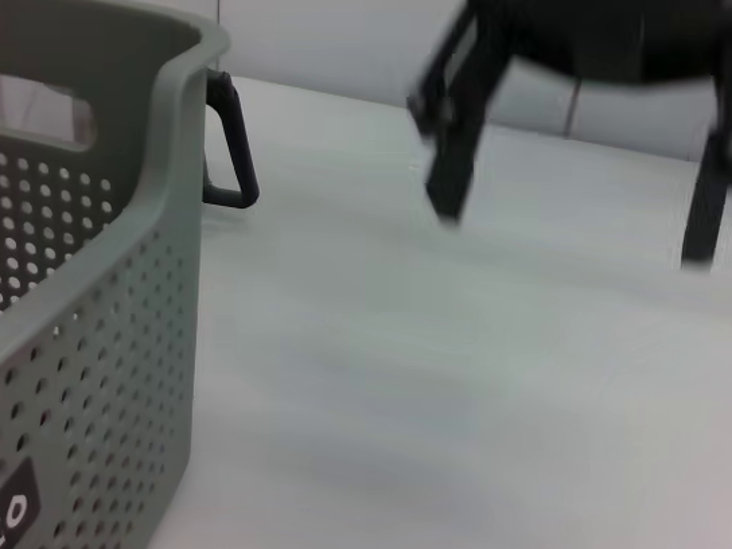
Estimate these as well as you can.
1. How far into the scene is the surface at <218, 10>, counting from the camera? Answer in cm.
88.7
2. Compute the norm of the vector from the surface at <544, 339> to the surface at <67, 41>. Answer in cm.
31.7
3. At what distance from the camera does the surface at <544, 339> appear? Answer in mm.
504
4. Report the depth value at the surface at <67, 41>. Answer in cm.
32.3
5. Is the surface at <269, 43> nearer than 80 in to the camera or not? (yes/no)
yes
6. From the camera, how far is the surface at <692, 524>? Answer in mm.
380
